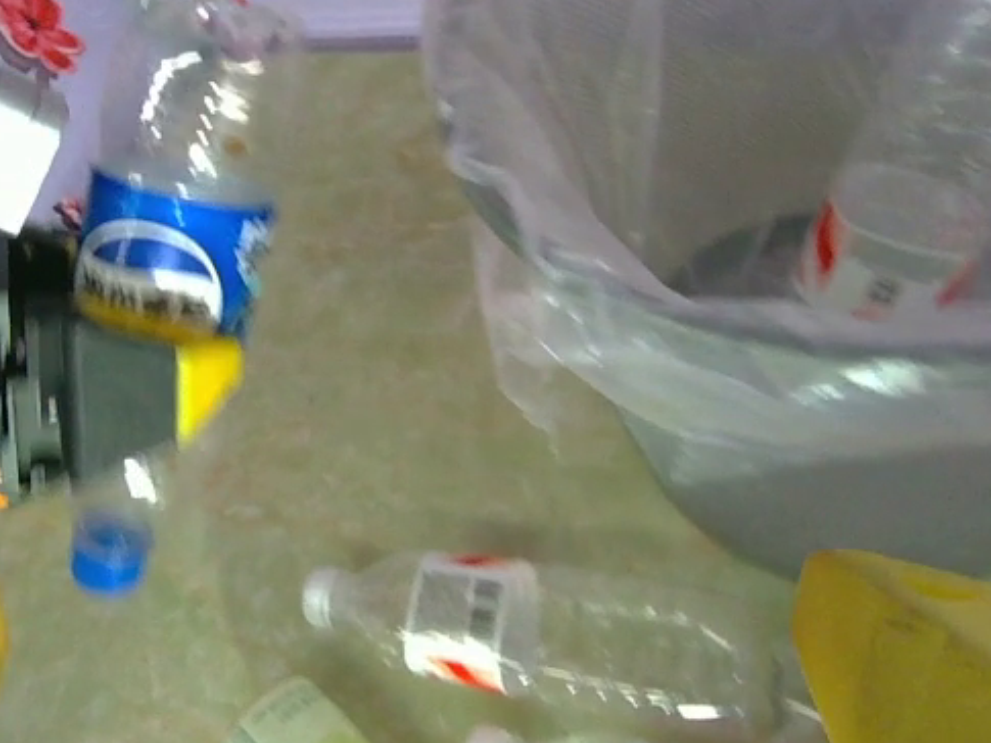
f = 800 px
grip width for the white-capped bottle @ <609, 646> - 0.065 m
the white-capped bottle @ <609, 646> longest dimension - 0.239 m
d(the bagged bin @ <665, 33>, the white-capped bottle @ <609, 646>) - 0.300 m
